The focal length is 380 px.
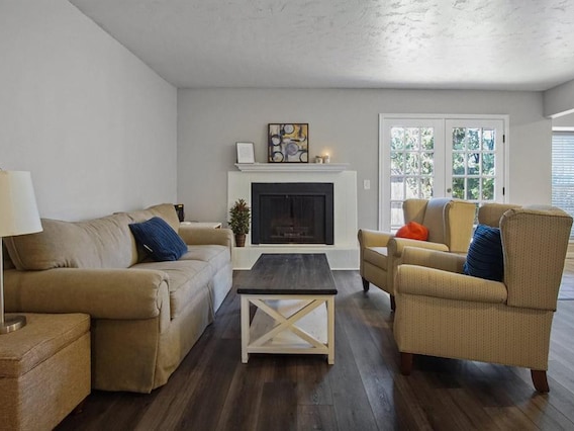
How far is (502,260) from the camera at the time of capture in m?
2.10

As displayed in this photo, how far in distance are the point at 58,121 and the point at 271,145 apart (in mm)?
2906

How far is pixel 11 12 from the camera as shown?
232 centimetres

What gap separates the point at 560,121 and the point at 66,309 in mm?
7111

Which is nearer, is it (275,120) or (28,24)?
(28,24)

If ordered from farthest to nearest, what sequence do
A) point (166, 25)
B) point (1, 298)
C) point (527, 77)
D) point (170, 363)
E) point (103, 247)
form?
point (527, 77), point (166, 25), point (103, 247), point (170, 363), point (1, 298)

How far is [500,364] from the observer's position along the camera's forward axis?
7.18ft

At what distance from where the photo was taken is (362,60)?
4.14m

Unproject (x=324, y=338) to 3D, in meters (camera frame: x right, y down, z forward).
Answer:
(0.27, 0.86, 2.64)

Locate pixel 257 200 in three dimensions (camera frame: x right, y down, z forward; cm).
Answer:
(-42, -21, 531)

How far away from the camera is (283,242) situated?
17.5 ft

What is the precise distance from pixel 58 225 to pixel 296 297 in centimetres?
150

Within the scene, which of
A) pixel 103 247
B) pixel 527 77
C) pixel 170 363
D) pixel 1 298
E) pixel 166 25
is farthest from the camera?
pixel 527 77

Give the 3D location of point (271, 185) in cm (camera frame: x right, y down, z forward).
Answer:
(-22, -42, 529)

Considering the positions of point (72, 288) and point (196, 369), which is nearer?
point (72, 288)

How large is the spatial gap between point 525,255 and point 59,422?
93.5 inches

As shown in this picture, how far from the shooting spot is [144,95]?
4327 millimetres

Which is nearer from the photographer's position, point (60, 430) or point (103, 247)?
point (60, 430)

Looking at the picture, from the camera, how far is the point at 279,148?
529 cm

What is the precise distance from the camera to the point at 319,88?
5.29m

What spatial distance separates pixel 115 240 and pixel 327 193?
309 centimetres

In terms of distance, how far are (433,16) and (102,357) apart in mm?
3389

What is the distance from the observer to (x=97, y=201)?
11.1 feet
